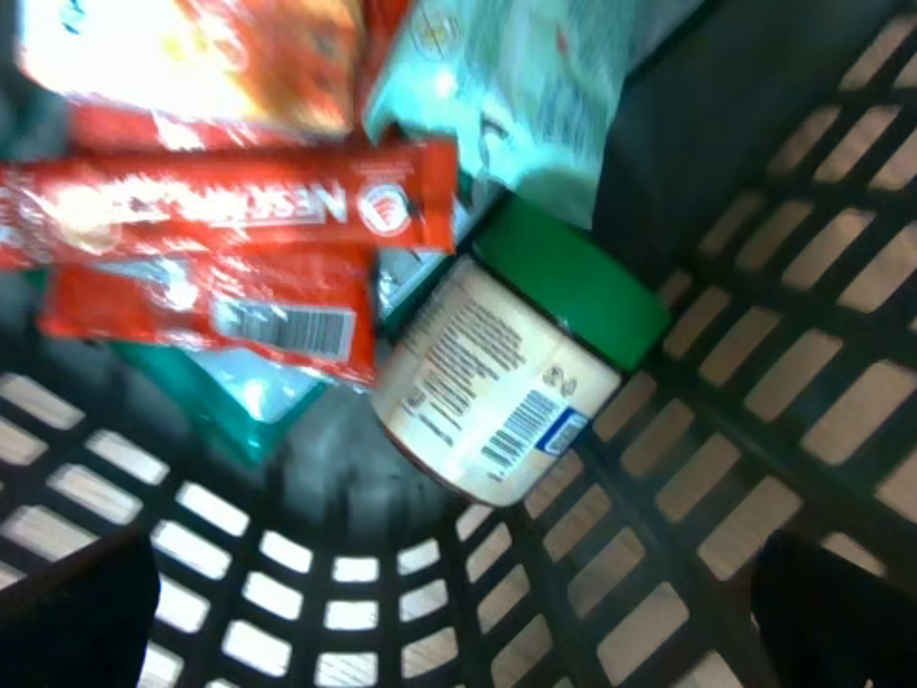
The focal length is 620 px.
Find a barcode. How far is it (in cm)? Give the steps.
Pixel: (295, 327)
Edges: (215, 324), (352, 335)
Span in pixels = √((352 − 215)² + (335 − 324)²) = 137 px
Actual span ≈ 4.5 cm
Distance = focal length × actual span ÷ span in pixels = 620 × 4.5 ÷ 137 = 20.4 cm
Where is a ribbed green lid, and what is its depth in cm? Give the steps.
Pixel: (570, 278)
Edges: (493, 218), (652, 344)
Span in pixels = √((652 − 493)² + (344 − 218)²) = 203 px
Actual span ≈ 6.5 cm
Distance = focal length × actual span ÷ span in pixels = 620 × 6.5 ÷ 203 = 19.9 cm
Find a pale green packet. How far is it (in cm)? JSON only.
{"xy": [507, 67], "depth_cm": 18.9}
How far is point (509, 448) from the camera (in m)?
0.20
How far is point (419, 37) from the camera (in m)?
0.18
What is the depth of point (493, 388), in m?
0.20
